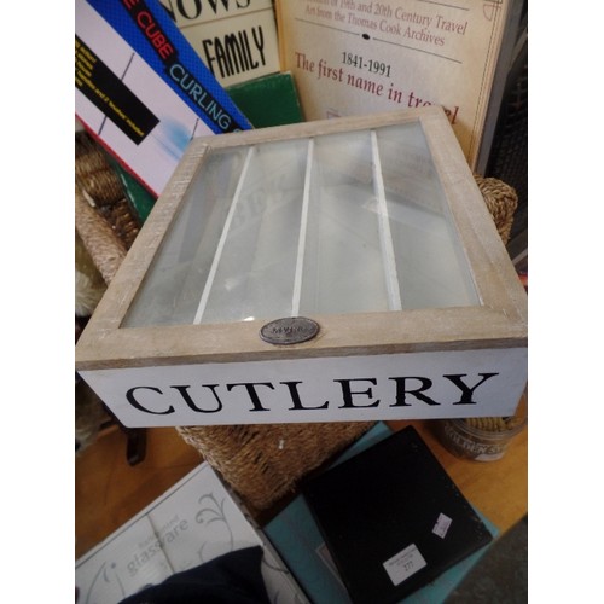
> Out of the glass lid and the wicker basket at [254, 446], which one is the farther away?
wicker basket
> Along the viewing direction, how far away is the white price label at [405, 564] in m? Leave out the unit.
0.460
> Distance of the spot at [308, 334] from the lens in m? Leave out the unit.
0.295
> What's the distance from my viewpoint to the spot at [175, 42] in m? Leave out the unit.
0.487
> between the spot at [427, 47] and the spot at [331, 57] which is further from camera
spot at [331, 57]
